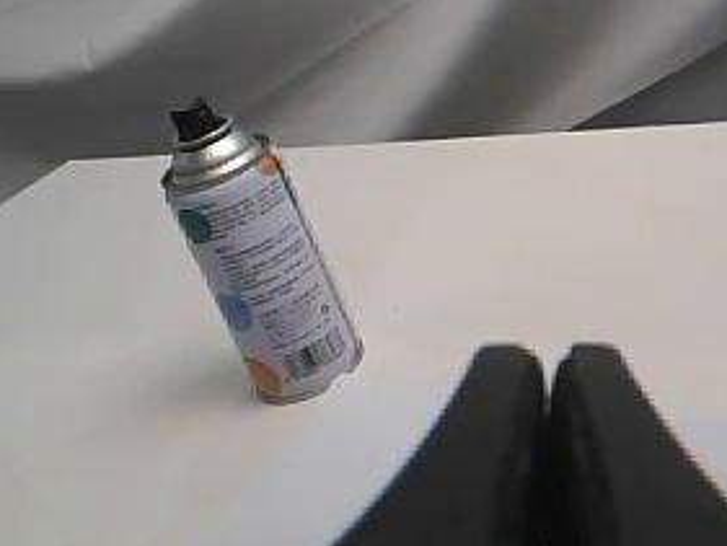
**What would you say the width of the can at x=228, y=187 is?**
That'd be about 5.7 cm.

